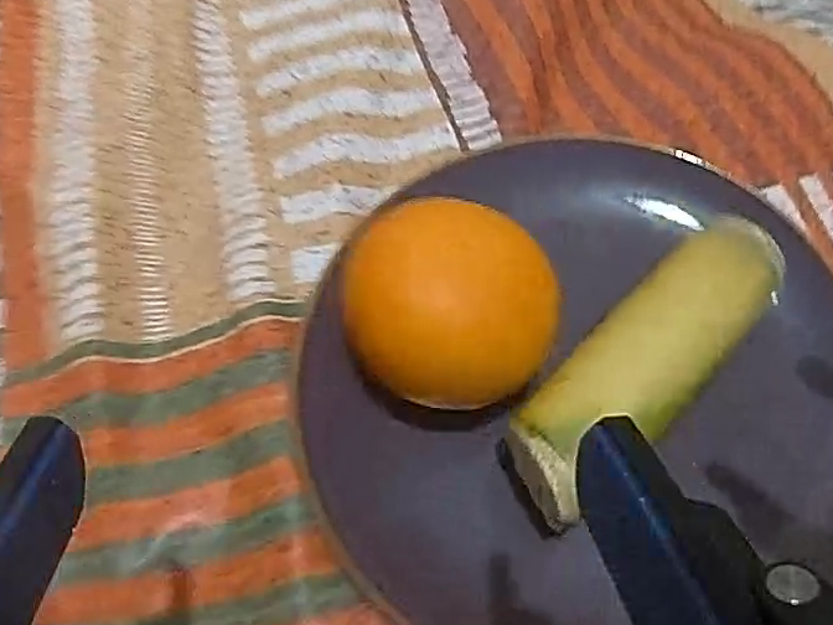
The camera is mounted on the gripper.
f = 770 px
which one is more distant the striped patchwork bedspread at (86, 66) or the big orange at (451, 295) striped patchwork bedspread
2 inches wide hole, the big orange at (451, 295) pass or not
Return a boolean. false
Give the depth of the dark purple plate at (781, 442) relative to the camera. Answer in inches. 8.3
